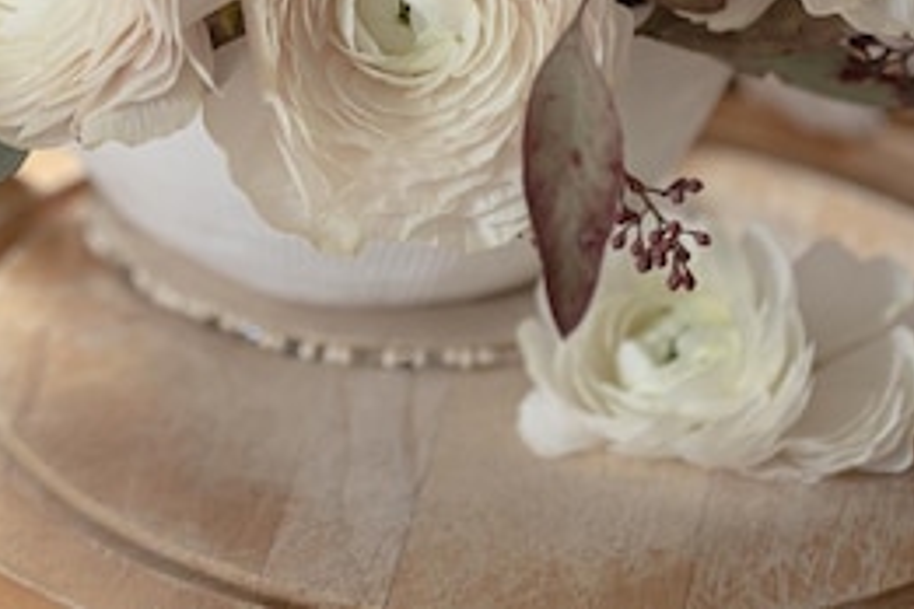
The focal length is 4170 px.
How far away does the white ceramic vase sit from the point where this was shot? [centimetres] Answer: 75.8 cm.
Find the distance between pixel column 54, row 33 and the white ceramic vase at column 372, row 278. [centimetres] Answer: 13.5 cm.
Tell me the distance from the viewpoint to pixel column 481, row 152. [centimetres] Answer: 64.7 cm.
distance from camera to pixel column 54, row 33? [centimetres] Answer: 64.8 cm.
Based on this photo, what's the distance between pixel column 435, row 22 and pixel column 481, row 152? [centimetres] Answer: 2.1 cm.
For this image, determine the depth of pixel column 173, row 204. [centimetres] Answer: 75.9 cm.
